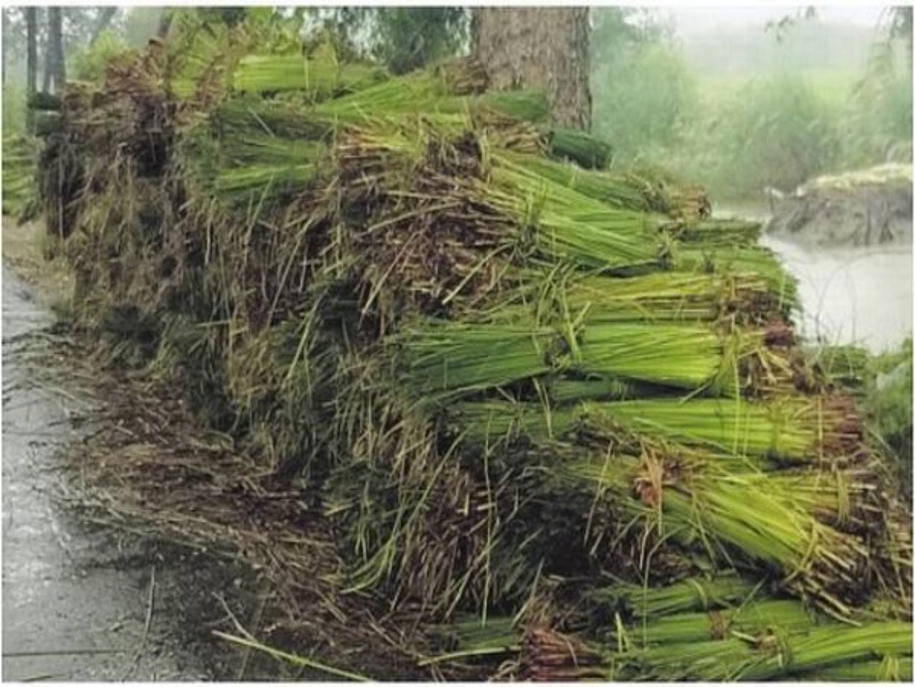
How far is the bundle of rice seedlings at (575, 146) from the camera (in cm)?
322.1
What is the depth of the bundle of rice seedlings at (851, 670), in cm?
200.6
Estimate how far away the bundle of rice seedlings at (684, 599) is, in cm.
204.3
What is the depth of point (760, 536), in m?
2.03
